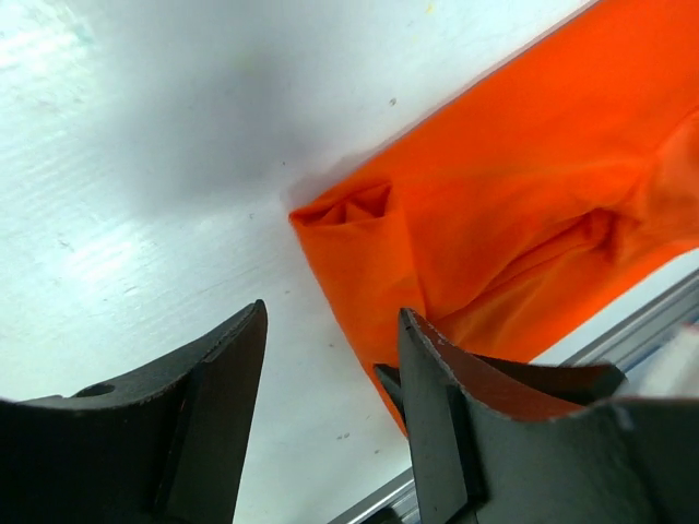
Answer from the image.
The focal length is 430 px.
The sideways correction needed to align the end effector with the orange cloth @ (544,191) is 12.6 cm to the right.
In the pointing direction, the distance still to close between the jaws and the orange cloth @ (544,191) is 12.3 cm.
